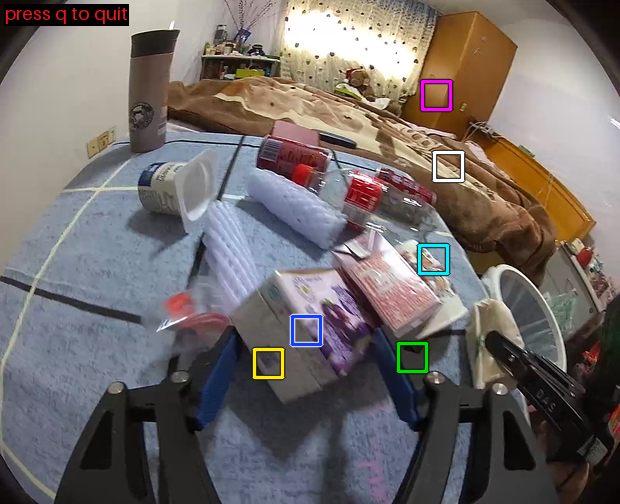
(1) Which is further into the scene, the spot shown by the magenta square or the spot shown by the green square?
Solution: spot shown by the magenta square
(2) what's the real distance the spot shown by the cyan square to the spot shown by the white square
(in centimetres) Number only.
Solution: 101.2
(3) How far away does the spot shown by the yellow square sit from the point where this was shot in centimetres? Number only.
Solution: 10.3
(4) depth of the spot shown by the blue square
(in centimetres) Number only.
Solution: 9.4
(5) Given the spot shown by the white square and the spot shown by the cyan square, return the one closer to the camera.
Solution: spot shown by the cyan square
